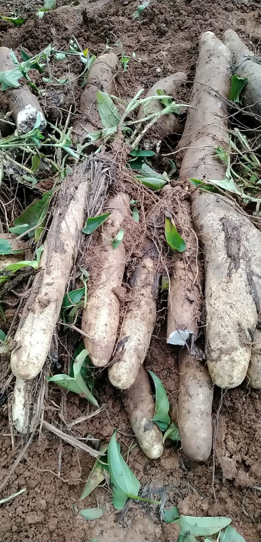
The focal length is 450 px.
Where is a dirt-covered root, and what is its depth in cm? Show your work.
Location: (54, 271)
Opposite edges: (20, 377), (89, 162)
Size in the image = √((89 − 20)² + (377 − 162)²) = 226 px
Real size ≈ 34.4 cm
Distance from the camera = focal length × real size / size in the image = 450 × 34.4 / 226 = 68.5 cm
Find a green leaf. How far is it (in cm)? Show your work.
Location: (120, 476)
Opposite edges: (114, 432), (123, 506)
Size in the image = √((123 − 114)² + (506 − 432)²) = 75 px
Real size ≈ 10.4 cm
Distance from the camera = focal length × real size / size in the image = 450 × 10.4 / 75 = 62.4 cm
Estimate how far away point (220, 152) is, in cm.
89.2
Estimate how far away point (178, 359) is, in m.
0.729
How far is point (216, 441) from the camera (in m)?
0.672
